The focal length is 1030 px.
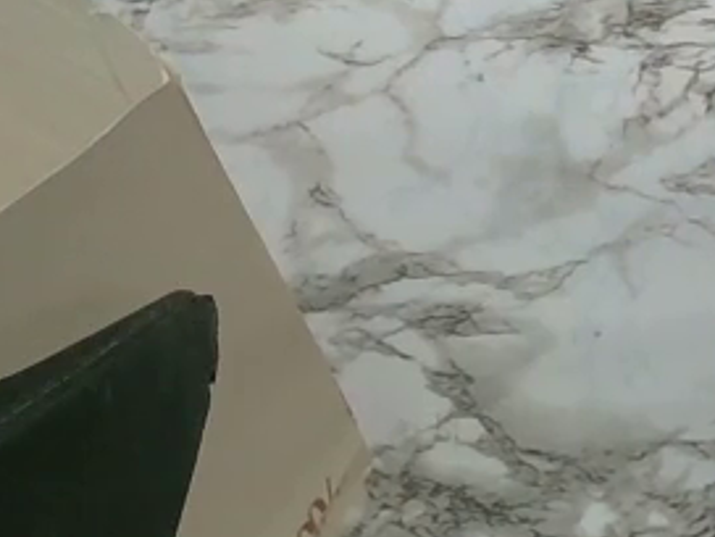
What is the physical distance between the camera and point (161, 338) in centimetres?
13.8

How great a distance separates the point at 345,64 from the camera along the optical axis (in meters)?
0.479

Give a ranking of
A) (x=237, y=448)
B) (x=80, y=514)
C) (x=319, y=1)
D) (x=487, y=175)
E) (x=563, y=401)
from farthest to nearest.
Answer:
(x=319, y=1)
(x=487, y=175)
(x=563, y=401)
(x=237, y=448)
(x=80, y=514)

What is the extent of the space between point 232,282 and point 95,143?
0.207 ft

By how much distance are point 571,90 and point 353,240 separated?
12.1 cm

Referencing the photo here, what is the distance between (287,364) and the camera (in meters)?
0.268

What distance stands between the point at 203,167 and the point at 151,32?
336 mm

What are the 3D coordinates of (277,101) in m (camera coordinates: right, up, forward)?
(-0.035, 0.076, 0.476)

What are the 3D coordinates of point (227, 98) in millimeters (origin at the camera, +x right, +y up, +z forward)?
(-57, 77, 479)

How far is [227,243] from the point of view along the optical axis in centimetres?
20.4

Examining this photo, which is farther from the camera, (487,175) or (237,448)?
(487,175)

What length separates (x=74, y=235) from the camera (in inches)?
6.62

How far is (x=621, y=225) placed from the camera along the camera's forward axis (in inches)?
17.00

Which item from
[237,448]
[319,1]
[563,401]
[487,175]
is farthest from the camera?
[319,1]

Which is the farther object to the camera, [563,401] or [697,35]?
[697,35]

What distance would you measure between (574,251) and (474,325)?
0.053m

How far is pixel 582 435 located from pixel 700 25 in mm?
206

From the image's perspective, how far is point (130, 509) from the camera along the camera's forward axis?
0.422 ft

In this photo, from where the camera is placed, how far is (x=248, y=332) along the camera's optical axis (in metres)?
0.238

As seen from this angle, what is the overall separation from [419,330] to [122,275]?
251 millimetres

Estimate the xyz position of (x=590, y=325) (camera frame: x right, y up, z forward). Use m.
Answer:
(0.095, -0.023, 0.417)

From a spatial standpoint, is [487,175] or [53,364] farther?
[487,175]

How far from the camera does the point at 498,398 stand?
1.348ft
